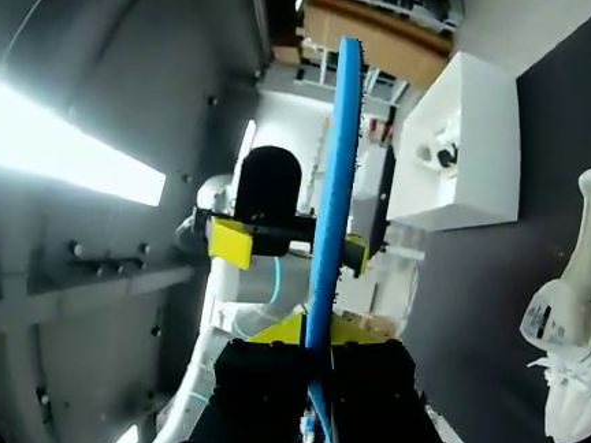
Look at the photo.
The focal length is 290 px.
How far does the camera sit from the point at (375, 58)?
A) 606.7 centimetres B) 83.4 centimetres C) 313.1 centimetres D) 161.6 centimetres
C) 313.1 centimetres
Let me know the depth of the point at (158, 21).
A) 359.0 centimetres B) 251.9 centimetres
B) 251.9 centimetres
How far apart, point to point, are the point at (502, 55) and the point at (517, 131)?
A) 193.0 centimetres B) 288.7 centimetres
A) 193.0 centimetres
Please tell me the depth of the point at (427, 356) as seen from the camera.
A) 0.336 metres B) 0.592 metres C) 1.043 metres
B) 0.592 metres
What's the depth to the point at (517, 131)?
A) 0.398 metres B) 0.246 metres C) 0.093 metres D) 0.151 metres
A) 0.398 metres
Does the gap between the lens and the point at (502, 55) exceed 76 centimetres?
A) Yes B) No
A) Yes
